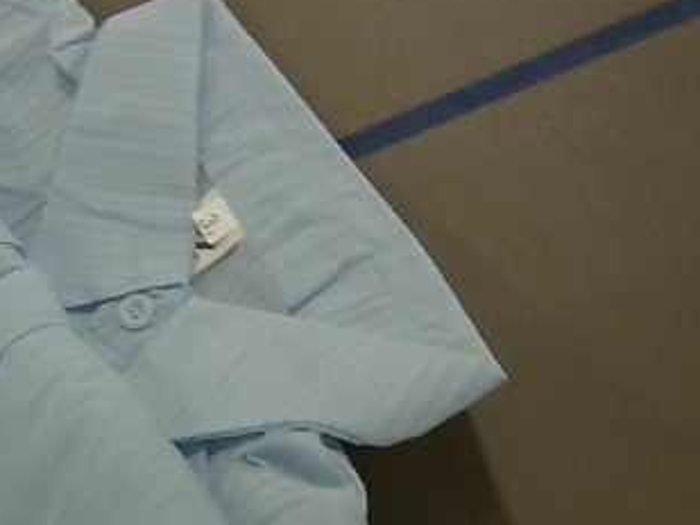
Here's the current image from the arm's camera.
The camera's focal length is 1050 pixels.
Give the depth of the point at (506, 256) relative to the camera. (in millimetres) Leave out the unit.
338

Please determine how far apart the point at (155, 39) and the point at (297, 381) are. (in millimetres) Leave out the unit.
143

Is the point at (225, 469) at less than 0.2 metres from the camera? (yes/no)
no

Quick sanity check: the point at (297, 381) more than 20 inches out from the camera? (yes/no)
no

